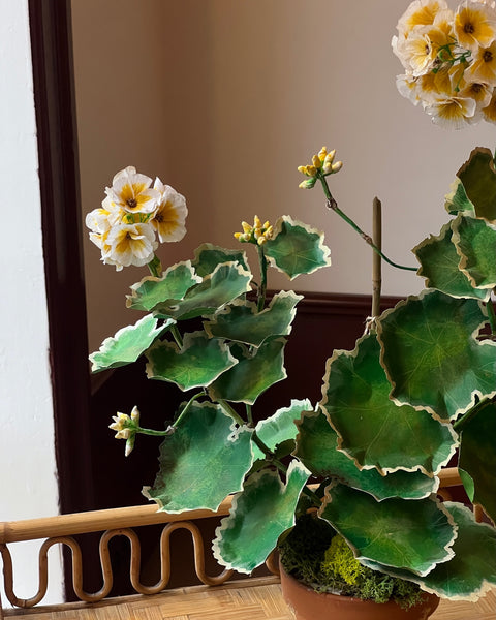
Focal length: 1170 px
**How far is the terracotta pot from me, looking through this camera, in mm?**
1041

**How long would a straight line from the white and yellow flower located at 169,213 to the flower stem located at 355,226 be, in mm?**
163

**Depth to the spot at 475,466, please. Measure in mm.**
1006

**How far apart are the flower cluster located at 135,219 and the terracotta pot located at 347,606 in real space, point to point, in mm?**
390

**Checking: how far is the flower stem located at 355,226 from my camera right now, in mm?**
1001

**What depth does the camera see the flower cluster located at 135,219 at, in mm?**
1003

